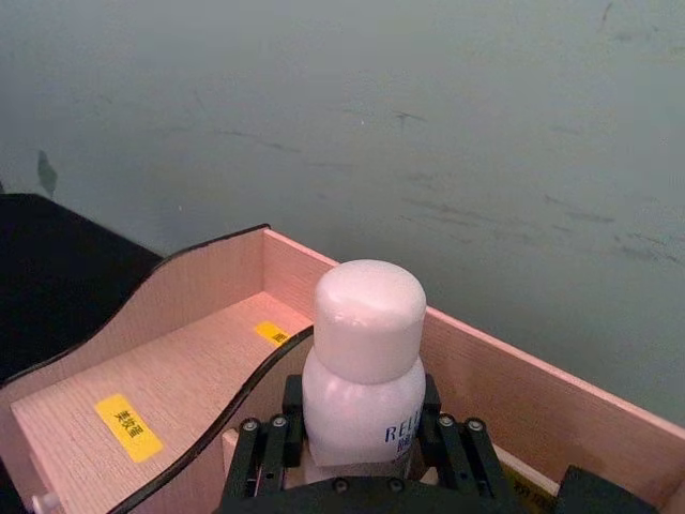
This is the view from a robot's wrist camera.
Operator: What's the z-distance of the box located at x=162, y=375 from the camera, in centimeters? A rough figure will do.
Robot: 25 cm
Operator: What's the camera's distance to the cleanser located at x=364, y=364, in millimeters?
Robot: 124 mm
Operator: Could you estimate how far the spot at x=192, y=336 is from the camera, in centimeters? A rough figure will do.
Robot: 28 cm
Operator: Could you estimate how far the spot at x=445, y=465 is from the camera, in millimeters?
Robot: 130 mm
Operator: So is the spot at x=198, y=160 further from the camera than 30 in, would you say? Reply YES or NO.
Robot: NO
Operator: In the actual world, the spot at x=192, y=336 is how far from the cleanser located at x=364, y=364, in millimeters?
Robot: 191 mm
